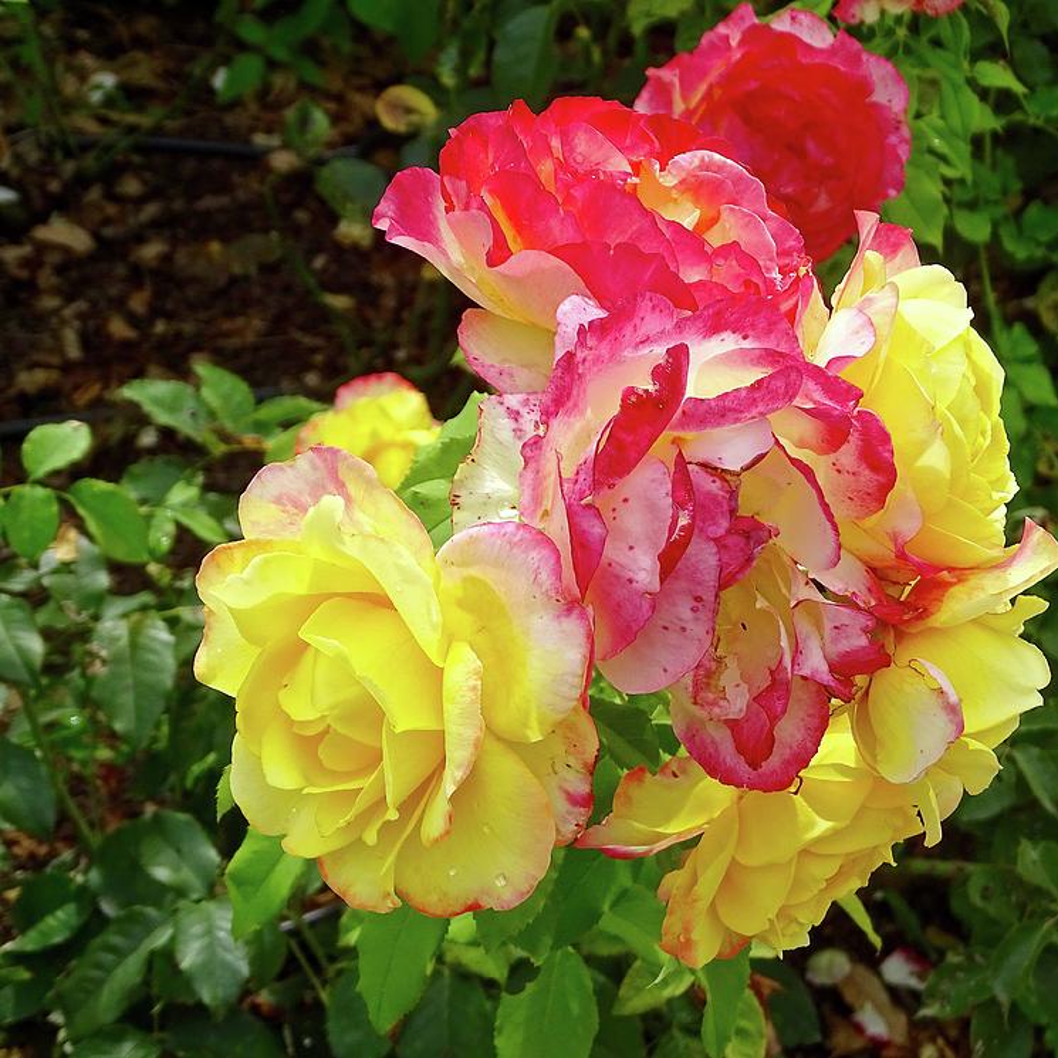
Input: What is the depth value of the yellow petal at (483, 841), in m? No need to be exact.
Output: ~0.43 meters.
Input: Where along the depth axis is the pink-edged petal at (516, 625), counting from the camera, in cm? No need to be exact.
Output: ~41 centimeters.
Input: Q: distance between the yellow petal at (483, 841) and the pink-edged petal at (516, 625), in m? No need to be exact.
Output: ~0.05 meters.
